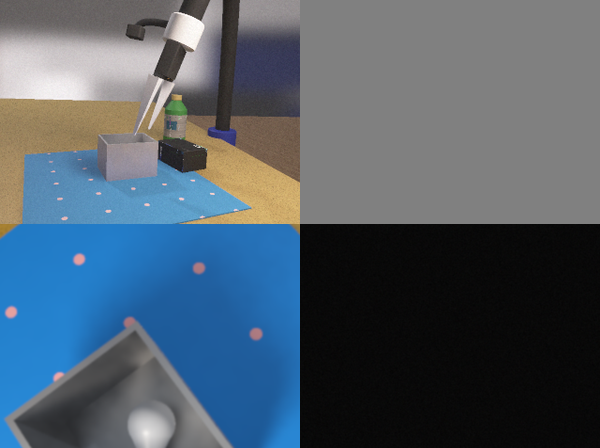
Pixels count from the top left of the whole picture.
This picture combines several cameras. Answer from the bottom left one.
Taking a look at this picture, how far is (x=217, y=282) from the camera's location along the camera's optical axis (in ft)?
0.868

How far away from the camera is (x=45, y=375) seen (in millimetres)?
272

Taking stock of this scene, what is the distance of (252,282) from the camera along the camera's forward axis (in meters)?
0.260

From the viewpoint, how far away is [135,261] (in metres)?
0.279

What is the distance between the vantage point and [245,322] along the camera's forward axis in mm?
255

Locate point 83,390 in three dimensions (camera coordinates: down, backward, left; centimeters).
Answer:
(3.0, -22.6, 3.6)

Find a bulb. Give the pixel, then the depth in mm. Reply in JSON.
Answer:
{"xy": [151, 435], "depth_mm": 221}

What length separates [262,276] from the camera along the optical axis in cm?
26.0

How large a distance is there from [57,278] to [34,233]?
3.8cm

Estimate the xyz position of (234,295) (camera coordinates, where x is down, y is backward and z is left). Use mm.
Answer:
(-26, -260, -55)

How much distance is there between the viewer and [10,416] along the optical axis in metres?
0.200

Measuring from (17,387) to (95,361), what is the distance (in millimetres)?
97

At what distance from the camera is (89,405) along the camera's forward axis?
25.8cm
